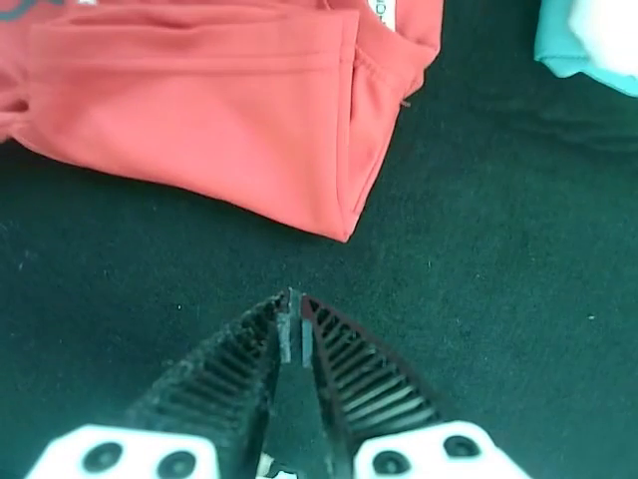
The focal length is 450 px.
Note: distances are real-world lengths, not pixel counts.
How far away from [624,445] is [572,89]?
0.20 meters

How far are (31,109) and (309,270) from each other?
0.14 meters

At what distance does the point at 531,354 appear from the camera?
23.8 centimetres

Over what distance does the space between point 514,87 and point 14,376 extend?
0.937ft

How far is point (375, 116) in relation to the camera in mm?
190

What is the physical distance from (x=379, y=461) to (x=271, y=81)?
0.15 m

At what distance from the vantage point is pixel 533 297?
23.0 centimetres

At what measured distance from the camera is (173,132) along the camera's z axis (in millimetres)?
186

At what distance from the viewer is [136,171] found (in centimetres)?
19.0

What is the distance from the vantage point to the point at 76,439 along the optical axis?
0.07m

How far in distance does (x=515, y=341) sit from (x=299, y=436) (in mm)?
125

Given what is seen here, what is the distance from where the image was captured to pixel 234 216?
8.54 inches

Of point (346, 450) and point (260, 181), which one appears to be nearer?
point (346, 450)

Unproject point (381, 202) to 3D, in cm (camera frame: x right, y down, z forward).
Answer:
(3.2, -1.5, 21.5)

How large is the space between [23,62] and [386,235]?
171 millimetres

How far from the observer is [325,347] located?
106mm

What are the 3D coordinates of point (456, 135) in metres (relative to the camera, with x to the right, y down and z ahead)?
(0.065, -0.045, 0.208)

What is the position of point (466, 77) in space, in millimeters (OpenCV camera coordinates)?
(67, -69, 201)

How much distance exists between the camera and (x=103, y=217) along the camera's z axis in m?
0.22
